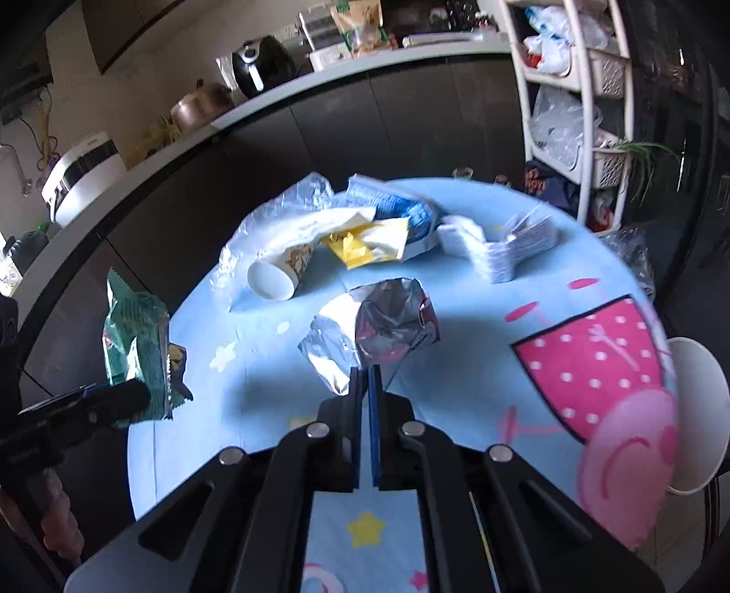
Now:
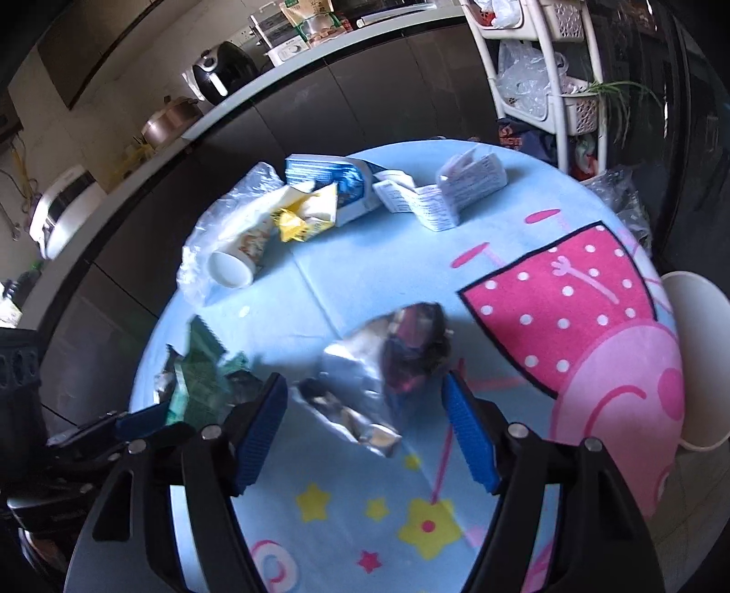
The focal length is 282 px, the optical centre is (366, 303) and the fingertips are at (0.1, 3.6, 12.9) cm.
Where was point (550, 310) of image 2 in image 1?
[585, 371]
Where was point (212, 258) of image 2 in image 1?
[254, 266]
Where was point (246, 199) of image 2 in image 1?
[296, 211]
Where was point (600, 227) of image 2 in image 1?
[628, 300]
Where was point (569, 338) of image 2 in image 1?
[598, 395]
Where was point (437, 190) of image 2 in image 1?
[505, 248]
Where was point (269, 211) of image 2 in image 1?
[329, 232]
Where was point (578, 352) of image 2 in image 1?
[604, 408]
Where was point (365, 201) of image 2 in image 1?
[427, 240]
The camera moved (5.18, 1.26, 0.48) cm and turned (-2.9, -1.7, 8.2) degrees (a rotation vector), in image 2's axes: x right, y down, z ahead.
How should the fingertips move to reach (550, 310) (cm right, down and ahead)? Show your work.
Match in image 1: (585, 371)
Lens distortion: too large to triangulate
Estimated depth ≈ 13.2 cm
Right of the camera ≈ 10.2 cm
Down from the camera ≈ 0.4 cm
From the fingertips = (right, down, depth) - fingertips = (10.2, 0.4, 13.2) - (0.1, 3.6, 12.9) = (10.1, -3.2, 0.3) cm
Would closing now pinch that exact spot? no
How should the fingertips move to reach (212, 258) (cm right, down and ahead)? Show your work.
Match in image 1: (254, 266)
Lens distortion: too large to triangulate
Estimated depth ≈ 25.3 cm
Right of the camera ≈ -15.6 cm
Down from the camera ≈ -4.5 cm
From the fingertips = (right, down, depth) - fingertips = (-15.6, -4.5, 25.3) - (0.1, 3.6, 12.9) = (-15.7, -8.1, 12.4) cm
Would closing now pinch that exact spot? no
